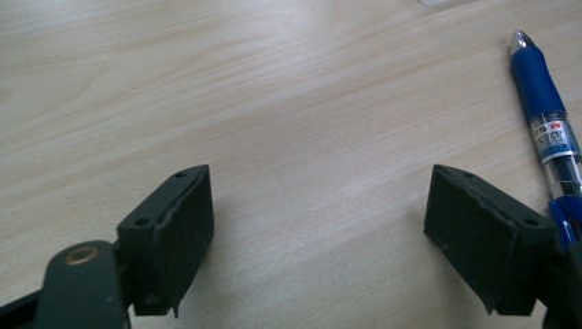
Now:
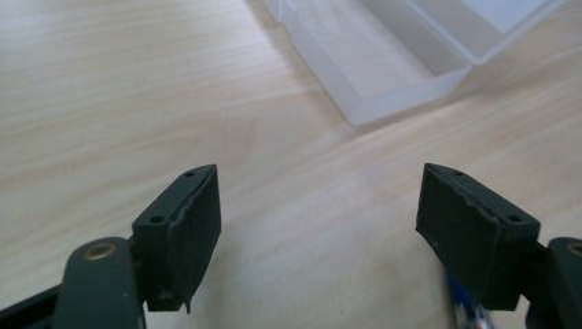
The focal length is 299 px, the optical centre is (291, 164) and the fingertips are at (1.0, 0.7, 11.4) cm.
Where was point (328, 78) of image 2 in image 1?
out of view
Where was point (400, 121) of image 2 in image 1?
[469, 3]
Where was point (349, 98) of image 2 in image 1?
out of view
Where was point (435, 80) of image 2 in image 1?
out of view
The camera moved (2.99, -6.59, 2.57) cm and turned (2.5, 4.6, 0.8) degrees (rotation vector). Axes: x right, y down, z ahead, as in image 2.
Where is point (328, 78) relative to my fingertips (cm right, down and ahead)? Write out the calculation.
In image 1: out of view, so can't triangulate
Estimated depth: about 15.9 cm
Right of the camera = (x - centre x) * depth / focal length = (328 - 291) * 15.9 / 299 = 2.0 cm
Down from the camera = (y - centre y) * depth / focal length = (78 - 164) * 15.9 / 299 = -4.6 cm
Offset = (right, down, depth) - fingertips = (2.0, -4.6, 15.9) - (1.0, 0.7, 11.4) = (1.0, -5.3, 4.5) cm
Is that point where the fingertips would close? no
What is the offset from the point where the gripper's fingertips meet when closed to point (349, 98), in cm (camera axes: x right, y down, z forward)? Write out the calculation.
In image 1: out of view, so can't triangulate
Estimated depth: about 15.0 cm
Right of the camera = (x - centre x) * depth / focal length = (349 - 291) * 15.0 / 299 = 2.9 cm
Down from the camera = (y - centre y) * depth / focal length = (98 - 164) * 15.0 / 299 = -3.3 cm
Offset = (right, down, depth) - fingertips = (2.9, -3.3, 15.0) - (1.0, 0.7, 11.4) = (1.9, -4.0, 3.6) cm
Is that point where the fingertips would close? no
